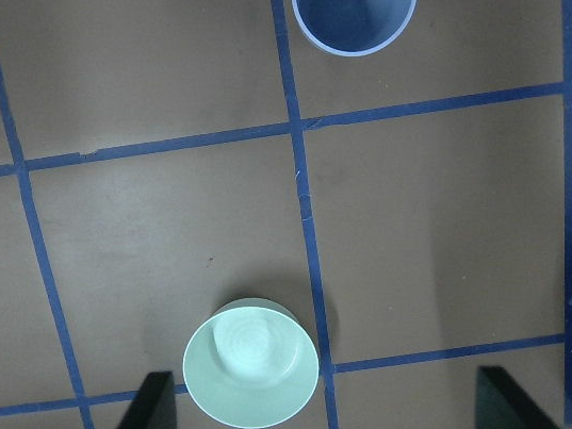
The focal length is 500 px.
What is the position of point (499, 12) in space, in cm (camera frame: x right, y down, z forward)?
(17.6, -16.7, 40.4)

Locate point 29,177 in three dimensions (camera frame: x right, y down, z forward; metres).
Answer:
(-0.227, -0.033, 0.438)

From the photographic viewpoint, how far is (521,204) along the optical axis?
446 millimetres

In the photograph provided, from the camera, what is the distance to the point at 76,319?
18.61 inches

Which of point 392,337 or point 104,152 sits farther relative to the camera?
point 392,337

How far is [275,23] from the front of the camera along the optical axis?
0.41 m

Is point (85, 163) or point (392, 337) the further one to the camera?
point (392, 337)

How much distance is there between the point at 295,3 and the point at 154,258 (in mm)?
262

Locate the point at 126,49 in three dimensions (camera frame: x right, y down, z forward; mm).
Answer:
(-133, -138, 410)

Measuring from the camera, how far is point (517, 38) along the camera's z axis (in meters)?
0.41

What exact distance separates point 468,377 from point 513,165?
212mm

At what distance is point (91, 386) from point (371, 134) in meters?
0.36

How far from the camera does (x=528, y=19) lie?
1.330ft

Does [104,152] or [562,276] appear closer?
[104,152]

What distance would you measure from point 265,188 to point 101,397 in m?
0.27

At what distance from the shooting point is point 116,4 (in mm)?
401

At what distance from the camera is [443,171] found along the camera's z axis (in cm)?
43.8

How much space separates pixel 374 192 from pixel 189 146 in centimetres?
16.9

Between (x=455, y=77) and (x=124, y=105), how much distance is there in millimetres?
283

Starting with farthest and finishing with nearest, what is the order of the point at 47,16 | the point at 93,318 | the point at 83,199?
the point at 93,318 > the point at 83,199 > the point at 47,16

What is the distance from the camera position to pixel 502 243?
17.93 inches

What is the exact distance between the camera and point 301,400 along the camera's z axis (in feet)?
1.47

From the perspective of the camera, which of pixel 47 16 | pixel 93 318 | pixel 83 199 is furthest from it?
pixel 93 318
